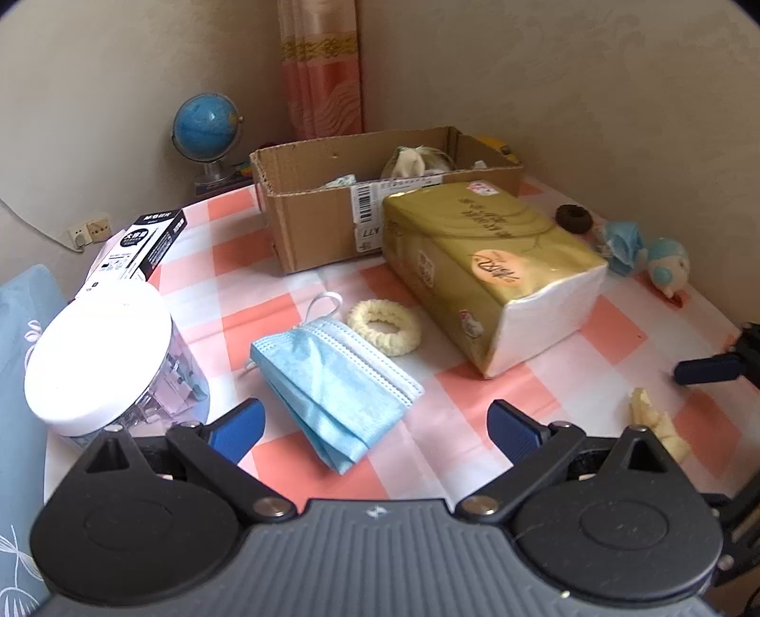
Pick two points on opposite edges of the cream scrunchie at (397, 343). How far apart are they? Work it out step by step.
Real size ≈ 4.6 cm
Edge pixels: (358, 303), (416, 347)
Size in pixels = √((416 − 358)² + (347 − 303)²) = 73 px
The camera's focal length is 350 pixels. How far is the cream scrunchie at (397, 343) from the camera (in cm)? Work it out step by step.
Distance = focal length × real size / size in pixels = 350 × 4.6 / 73 = 22.1 cm
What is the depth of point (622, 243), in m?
0.246
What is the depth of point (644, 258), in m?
0.286
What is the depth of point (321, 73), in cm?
66.7
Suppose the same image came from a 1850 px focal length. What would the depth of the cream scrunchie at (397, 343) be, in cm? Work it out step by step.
Distance = focal length × real size / size in pixels = 1850 × 4.6 / 73 = 116.6 cm
